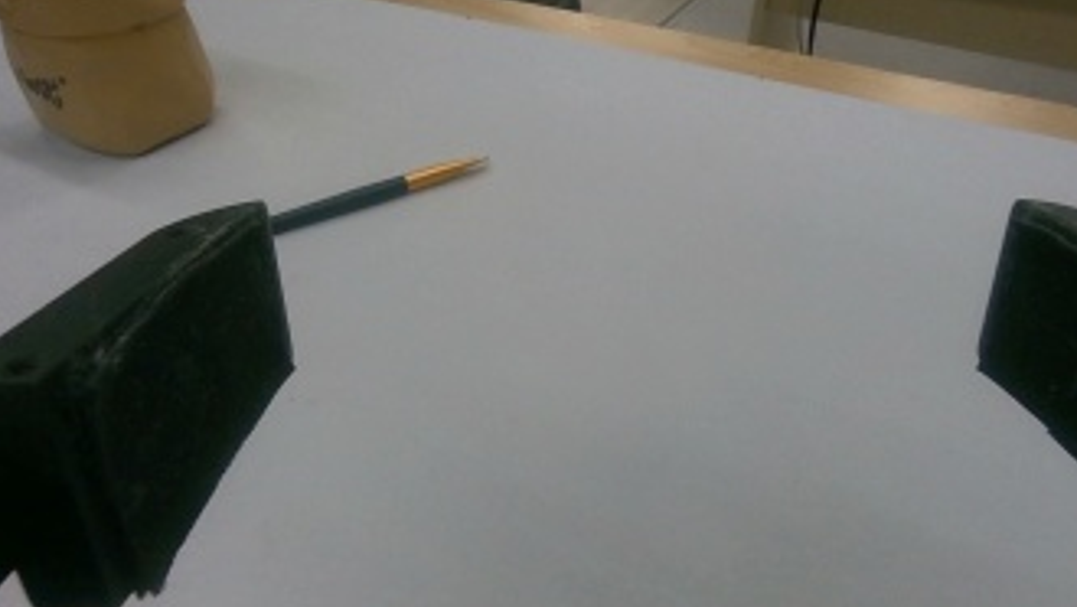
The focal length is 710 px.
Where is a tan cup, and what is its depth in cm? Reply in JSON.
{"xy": [99, 40], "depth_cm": 29.4}
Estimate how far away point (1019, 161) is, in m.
0.345
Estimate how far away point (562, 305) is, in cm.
25.6
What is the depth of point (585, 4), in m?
2.577
